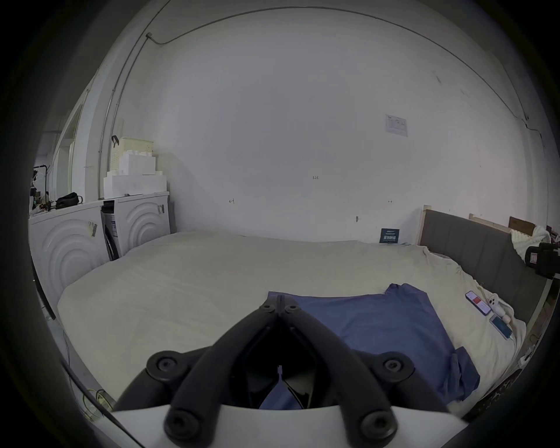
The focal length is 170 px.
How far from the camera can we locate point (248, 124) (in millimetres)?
1132

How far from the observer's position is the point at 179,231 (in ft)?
4.645

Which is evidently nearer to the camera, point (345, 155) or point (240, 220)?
point (345, 155)

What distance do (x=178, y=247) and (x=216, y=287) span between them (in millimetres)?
508

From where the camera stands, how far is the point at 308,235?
1.247 metres

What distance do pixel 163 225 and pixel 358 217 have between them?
5.230ft

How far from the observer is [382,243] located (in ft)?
3.812

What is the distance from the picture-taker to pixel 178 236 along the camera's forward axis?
106.5 centimetres

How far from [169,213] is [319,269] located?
1465 mm

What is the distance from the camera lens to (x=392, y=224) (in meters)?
1.137

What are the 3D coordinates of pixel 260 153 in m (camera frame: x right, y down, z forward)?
(-0.148, -0.539, 1.173)

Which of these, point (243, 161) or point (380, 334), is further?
point (243, 161)

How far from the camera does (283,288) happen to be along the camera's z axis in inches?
23.06

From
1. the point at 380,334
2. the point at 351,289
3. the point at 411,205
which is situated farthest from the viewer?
the point at 411,205

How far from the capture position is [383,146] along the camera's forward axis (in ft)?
3.360

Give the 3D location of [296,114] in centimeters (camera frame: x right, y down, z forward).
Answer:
(11.8, -83.1, 107.0)

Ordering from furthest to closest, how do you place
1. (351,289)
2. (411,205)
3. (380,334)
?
(411,205), (351,289), (380,334)

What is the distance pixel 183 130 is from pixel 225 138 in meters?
0.494

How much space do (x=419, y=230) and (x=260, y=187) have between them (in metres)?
1.361

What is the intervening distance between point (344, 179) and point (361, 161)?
0.667 feet

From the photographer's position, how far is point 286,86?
3.342 ft

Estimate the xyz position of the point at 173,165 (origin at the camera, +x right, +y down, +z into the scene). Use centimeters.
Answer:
(-101.1, -55.7, 129.1)

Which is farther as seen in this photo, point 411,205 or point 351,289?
point 411,205
